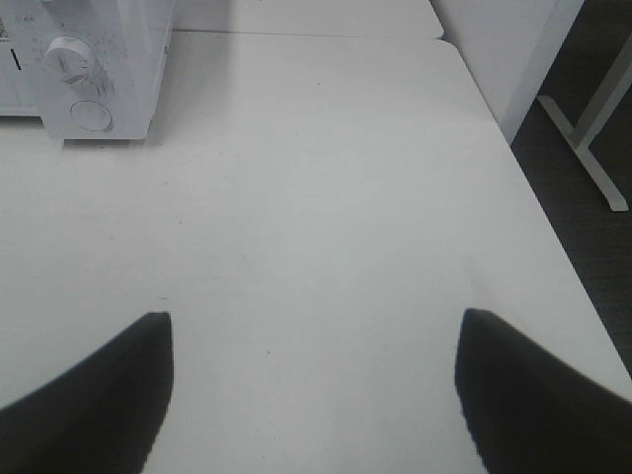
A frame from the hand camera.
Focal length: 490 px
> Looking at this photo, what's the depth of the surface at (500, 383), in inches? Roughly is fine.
4in.
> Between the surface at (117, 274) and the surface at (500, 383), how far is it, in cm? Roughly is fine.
38cm.
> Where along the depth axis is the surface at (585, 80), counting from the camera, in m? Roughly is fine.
2.00m.
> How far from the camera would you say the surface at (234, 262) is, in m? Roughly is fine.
0.44m.
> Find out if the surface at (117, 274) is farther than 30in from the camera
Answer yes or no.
No.
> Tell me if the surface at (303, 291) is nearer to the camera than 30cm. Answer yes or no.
No.
